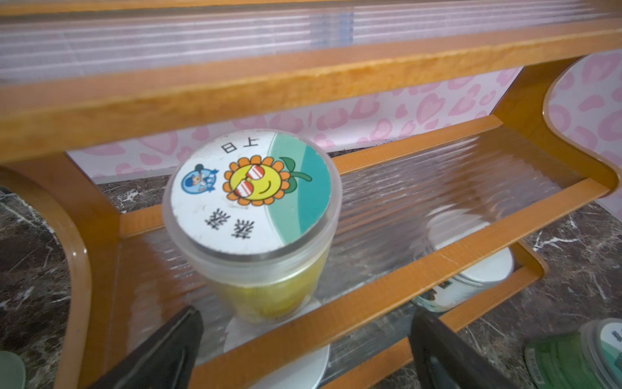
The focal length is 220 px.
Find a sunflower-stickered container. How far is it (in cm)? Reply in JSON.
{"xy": [251, 203], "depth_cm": 9.5}
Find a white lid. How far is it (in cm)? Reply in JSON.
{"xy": [452, 224], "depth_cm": 19.8}
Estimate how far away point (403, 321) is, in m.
0.287
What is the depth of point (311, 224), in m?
0.091
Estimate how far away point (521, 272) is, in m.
0.315
